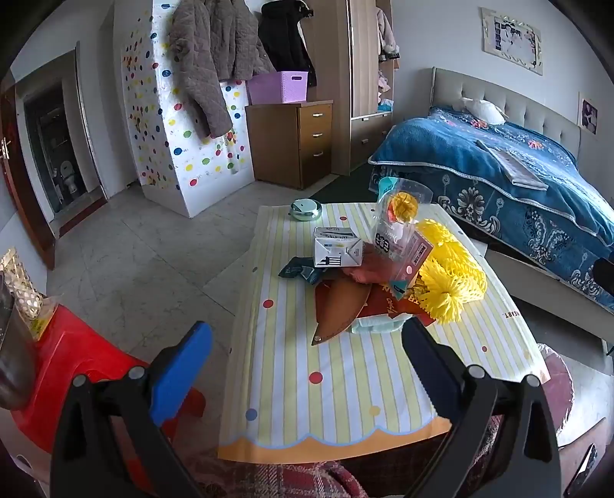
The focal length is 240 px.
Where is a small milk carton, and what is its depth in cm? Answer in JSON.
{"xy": [337, 251], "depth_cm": 31.0}
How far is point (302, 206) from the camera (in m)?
0.485
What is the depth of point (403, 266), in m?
0.274
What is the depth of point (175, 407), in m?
0.065
